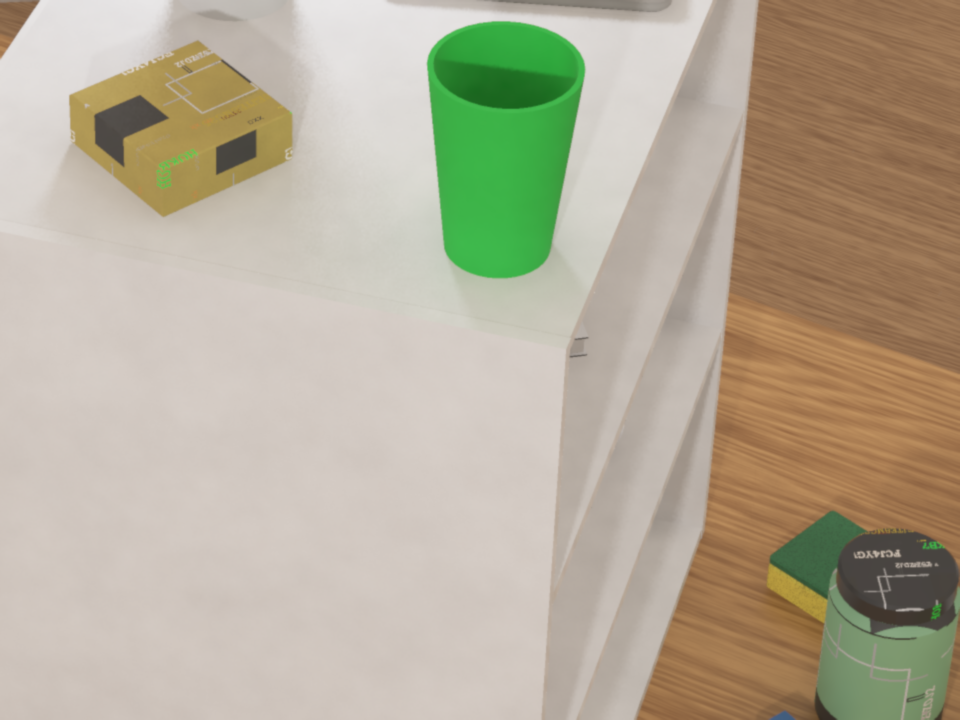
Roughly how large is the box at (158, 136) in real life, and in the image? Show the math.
Actual size ≈ 8.5 cm
Endpoints: (98, 163), (262, 91)
Size in the image = √((262 - 98)² + (163 - 91)²) = 179 px
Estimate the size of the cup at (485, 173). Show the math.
Actual size ≈ 11.7 cm
Endpoints: (467, 271), (514, 22)
Size in the image = √((514 - 467)² + (271 - 22)²) = 253 px
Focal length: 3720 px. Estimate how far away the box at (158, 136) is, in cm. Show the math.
Distance from the camera = focal length × actual size / size in the image = 3720 × 8.5 / 179 = 176.6 cm
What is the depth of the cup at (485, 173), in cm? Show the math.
Distance from the camera = focal length × actual size / size in the image = 3720 × 11.7 / 253 = 172.0 cm
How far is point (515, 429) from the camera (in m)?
1.719
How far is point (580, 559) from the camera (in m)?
2.046
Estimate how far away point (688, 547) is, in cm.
229.4
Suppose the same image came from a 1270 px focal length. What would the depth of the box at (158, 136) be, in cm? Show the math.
Distance from the camera = focal length × actual size / size in the image = 1270 × 8.5 / 179 = 60.3 cm
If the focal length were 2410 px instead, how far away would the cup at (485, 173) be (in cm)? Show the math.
Distance from the camera = focal length × actual size / size in the image = 2410 × 11.7 / 253 = 111.5 cm
